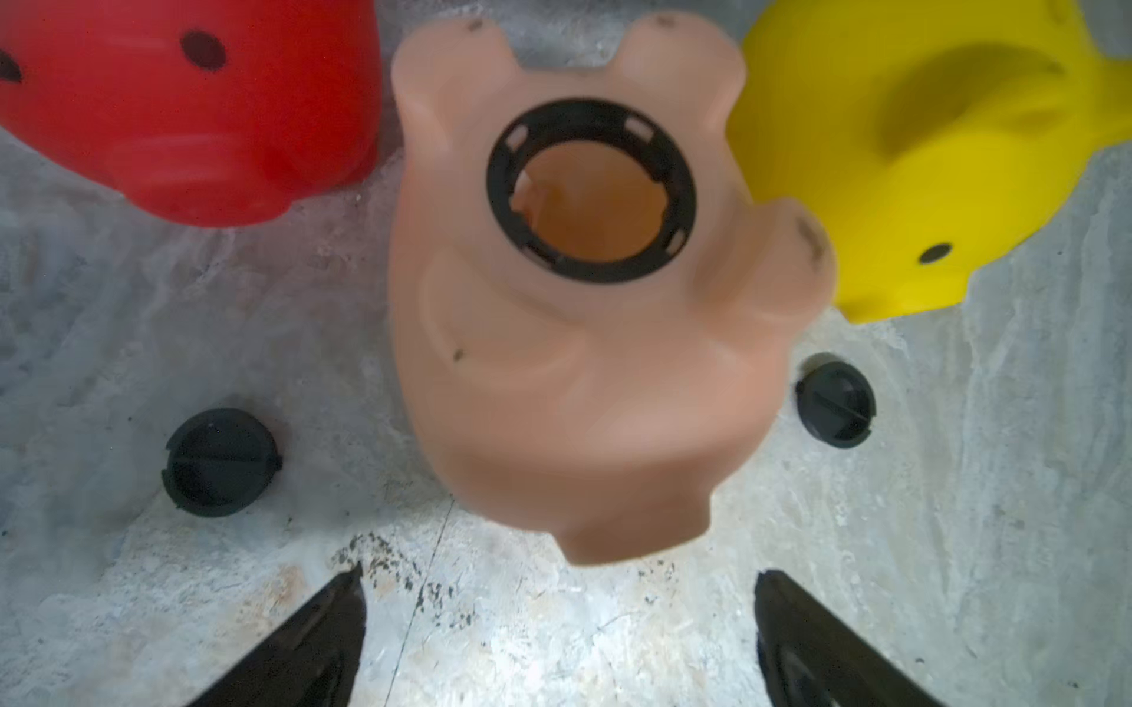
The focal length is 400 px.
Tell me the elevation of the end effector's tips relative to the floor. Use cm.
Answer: 7 centimeters
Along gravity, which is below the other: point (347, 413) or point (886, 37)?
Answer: point (347, 413)
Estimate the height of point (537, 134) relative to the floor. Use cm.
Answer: 9 centimeters
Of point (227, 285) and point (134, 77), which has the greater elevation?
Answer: point (134, 77)
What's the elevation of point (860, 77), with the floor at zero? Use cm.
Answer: 8 centimeters
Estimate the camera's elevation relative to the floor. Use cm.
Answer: 17 centimeters
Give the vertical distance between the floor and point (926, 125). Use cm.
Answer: 9 centimeters
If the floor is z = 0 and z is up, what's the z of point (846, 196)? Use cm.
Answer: 7 centimeters
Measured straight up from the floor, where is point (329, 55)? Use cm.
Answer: 7 centimeters
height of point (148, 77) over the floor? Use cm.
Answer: 8 centimeters
